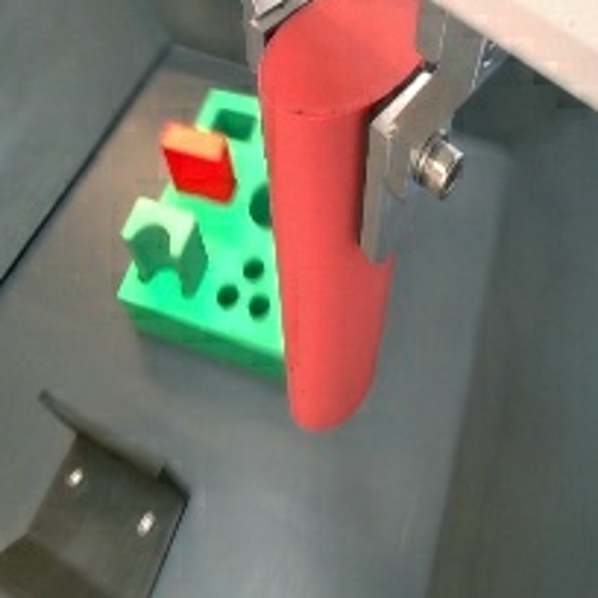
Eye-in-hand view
Depth reading at point (570,326)? Answer in a sentence. Point (570,326) sits 0.369 metres from the camera.
Let me check the distance from point (429,529) to point (467,537). Answer in a sentence. Taking depth into account, point (429,529) and point (467,537) are 0.038 metres apart.
Need depth of point (429,529) from the camera. Answer in a sentence. Point (429,529) has a depth from the camera of 0.389 metres.
Calculate the distance from point (159,309) to point (48,546). Answer in a sentence. Going straight from point (159,309) to point (48,546) covers 0.175 metres.
Is distance camera to point (467,537) smaller than 0.8 metres? Yes.
